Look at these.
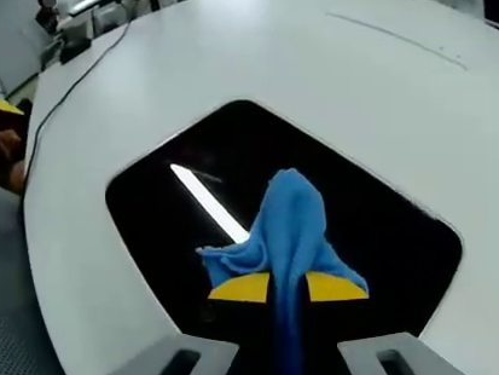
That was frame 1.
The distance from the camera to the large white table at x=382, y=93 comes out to 21.8 cm.
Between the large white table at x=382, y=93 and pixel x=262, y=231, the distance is 19.7 cm.
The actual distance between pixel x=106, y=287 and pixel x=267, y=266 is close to 10.8 cm.
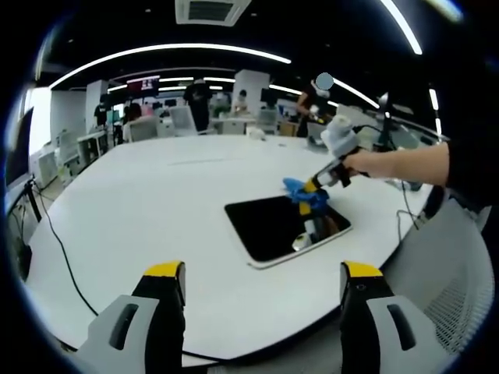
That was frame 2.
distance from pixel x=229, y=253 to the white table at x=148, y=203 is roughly 22.1 cm
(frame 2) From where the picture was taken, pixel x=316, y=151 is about 97.2 cm away.
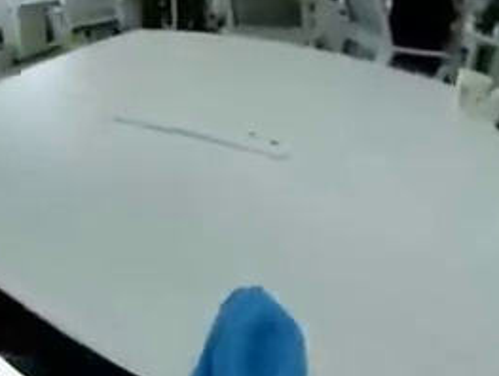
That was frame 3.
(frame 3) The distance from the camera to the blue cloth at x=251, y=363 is 10.8 cm.
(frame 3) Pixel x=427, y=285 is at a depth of 30.0 cm.
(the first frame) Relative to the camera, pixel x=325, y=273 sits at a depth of 10.6 cm.
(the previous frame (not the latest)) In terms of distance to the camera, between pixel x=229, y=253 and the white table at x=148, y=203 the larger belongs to the white table at x=148, y=203.
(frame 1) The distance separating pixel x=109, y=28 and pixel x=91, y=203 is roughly 350.3 cm.
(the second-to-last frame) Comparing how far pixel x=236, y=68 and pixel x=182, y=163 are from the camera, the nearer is pixel x=182, y=163.
